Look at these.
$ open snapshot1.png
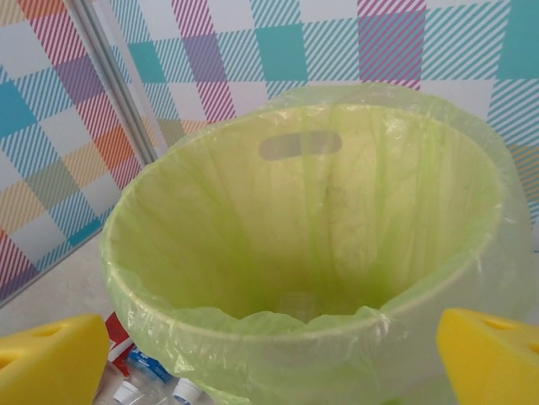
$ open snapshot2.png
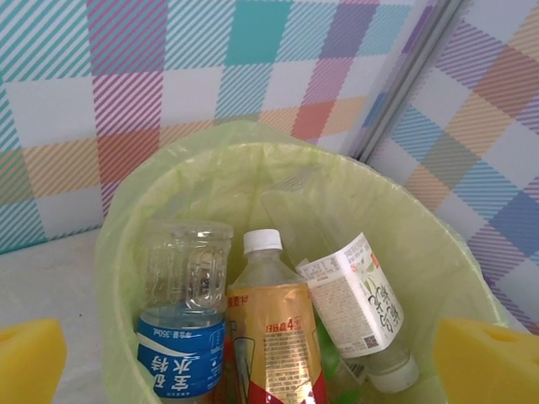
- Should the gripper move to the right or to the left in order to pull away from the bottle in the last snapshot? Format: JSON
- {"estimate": "right"}
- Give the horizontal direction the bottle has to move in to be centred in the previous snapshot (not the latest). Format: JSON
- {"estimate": "right"}
